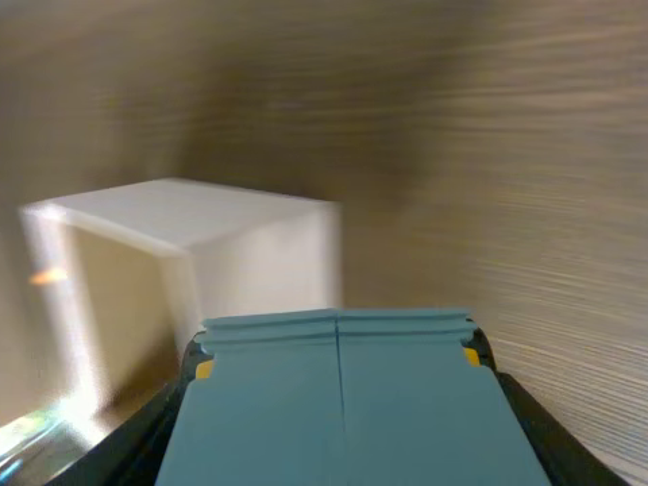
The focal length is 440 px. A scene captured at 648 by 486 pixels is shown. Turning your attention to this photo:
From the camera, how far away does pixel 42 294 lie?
2.458 feet

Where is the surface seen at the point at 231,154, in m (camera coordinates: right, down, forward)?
(-0.065, -0.062, 0.309)

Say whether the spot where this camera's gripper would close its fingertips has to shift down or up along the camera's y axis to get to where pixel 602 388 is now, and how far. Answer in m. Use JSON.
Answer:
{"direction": "down", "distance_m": 0.027}

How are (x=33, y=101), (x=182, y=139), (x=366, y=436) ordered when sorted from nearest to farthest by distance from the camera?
1. (x=366, y=436)
2. (x=182, y=139)
3. (x=33, y=101)

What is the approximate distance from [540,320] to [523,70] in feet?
0.352

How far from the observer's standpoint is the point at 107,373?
358mm

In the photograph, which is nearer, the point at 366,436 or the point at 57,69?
the point at 366,436

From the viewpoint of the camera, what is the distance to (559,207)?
178mm

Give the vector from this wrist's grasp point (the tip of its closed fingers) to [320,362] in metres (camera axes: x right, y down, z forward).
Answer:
(0.000, -0.012, -0.012)

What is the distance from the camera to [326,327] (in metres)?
0.091

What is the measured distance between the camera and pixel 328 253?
0.273m

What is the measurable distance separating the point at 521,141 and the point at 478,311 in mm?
83

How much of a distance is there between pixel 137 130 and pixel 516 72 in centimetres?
32.7

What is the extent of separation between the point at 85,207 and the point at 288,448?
26.4 centimetres

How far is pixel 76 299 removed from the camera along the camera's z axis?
0.335m

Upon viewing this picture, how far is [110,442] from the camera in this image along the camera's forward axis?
0.066m

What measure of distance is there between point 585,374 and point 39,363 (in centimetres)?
101.0

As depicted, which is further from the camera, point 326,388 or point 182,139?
point 182,139

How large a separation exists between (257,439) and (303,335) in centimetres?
2.4

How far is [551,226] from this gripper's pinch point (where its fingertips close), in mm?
136

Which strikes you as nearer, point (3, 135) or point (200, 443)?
point (200, 443)

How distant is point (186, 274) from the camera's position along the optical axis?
20.8cm

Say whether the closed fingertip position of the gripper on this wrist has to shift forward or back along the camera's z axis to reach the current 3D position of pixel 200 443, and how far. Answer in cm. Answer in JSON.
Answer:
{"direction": "back", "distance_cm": 2.5}

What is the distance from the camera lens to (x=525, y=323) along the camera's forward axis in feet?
0.660

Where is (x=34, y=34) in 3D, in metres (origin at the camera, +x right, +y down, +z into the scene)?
(-0.326, -0.235, 0.485)

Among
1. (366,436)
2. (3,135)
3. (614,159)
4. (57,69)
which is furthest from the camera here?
(3,135)

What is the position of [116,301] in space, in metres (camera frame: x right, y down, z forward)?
(-0.169, 0.048, 0.356)
